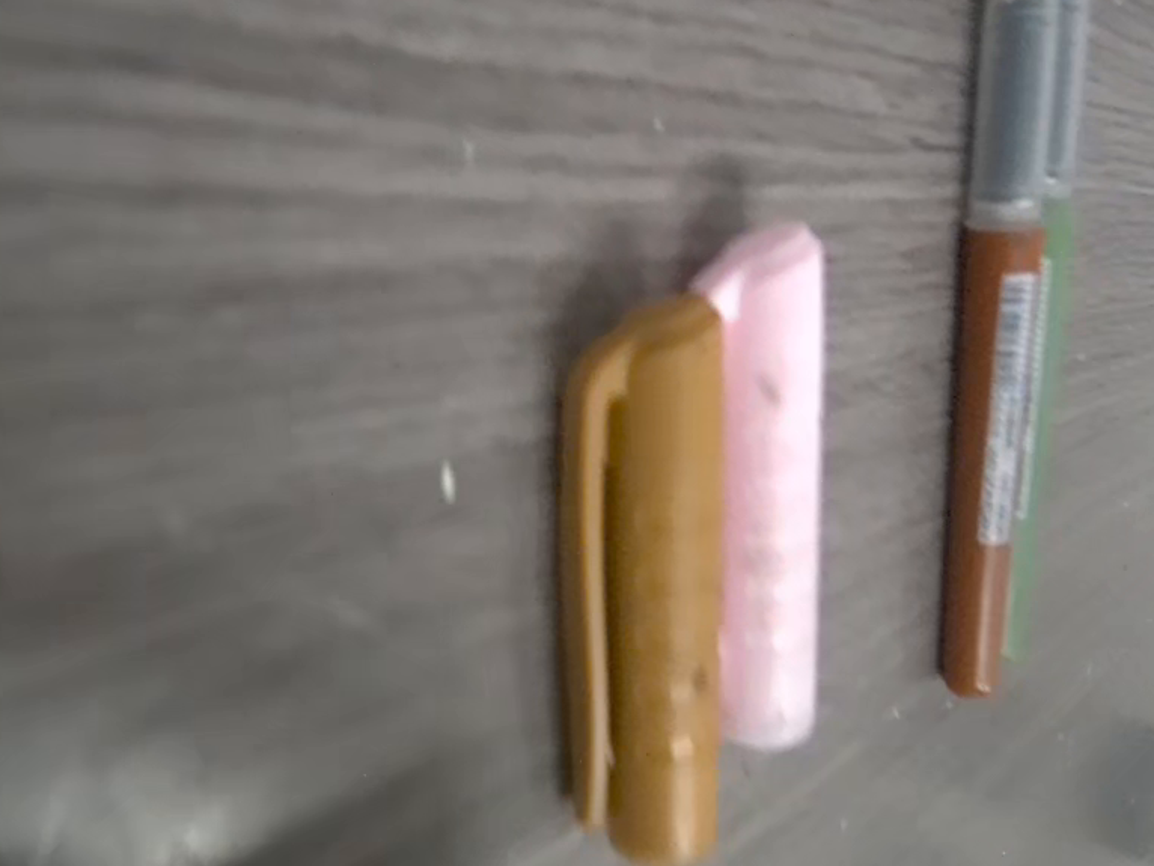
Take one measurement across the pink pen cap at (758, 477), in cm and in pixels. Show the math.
Physical span ≈ 5.7 cm
Endpoints: (758, 231), (758, 747)
Apparent span = 747 - 231 = 516 px
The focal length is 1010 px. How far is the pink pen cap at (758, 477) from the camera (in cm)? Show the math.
Distance = focal length × physical span / apparent span = 1010 × 5.7 / 516 = 11.2 cm
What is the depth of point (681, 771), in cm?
11.1
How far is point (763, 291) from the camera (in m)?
0.109
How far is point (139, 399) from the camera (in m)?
0.071
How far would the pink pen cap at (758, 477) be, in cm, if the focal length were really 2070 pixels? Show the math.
Distance = focal length × physical span / apparent span = 2070 × 5.7 / 516 = 22.9 cm
